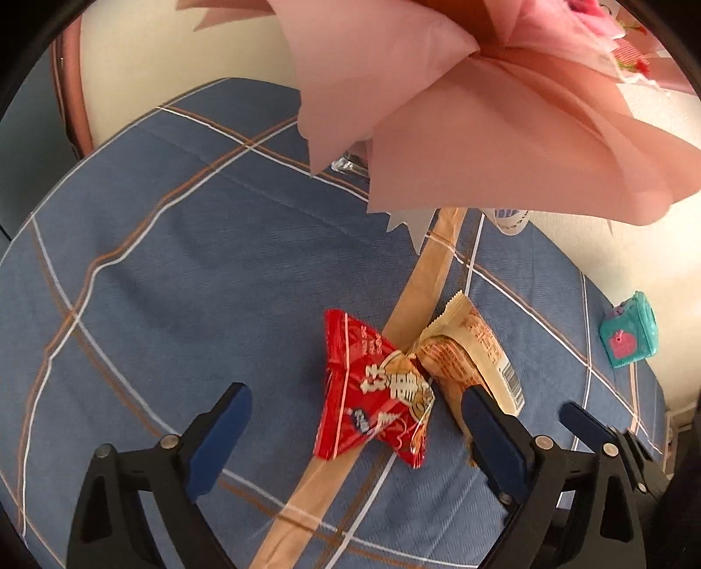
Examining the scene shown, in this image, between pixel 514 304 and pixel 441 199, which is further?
pixel 514 304

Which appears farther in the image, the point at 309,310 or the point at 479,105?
the point at 309,310

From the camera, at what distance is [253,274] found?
0.16 m

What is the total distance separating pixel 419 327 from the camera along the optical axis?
0.589ft

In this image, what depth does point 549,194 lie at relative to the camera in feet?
0.27

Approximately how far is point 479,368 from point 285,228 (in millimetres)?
159

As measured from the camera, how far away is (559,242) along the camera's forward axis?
294mm

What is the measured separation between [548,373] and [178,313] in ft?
0.98

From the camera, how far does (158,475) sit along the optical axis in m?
0.05

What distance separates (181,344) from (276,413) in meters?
0.07

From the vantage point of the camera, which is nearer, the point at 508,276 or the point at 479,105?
the point at 479,105

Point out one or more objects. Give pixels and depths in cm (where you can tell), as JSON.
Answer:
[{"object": "pink wrapped bouquet", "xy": [482, 110], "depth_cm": 8.9}, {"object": "beige snack packet", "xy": [469, 359], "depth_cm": 13.8}, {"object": "teal tin", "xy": [628, 337]}, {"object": "red snack packet", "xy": [377, 393], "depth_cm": 11.1}]

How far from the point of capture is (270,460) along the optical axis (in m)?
0.12

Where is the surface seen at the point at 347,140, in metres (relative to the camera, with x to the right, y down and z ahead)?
(-0.003, -0.077, 0.106)

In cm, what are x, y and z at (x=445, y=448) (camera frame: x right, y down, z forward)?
(6.0, 9.2, 15.1)

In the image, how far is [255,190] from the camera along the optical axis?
7.59 inches

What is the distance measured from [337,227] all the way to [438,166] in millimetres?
108

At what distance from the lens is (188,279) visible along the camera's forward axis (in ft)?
0.49
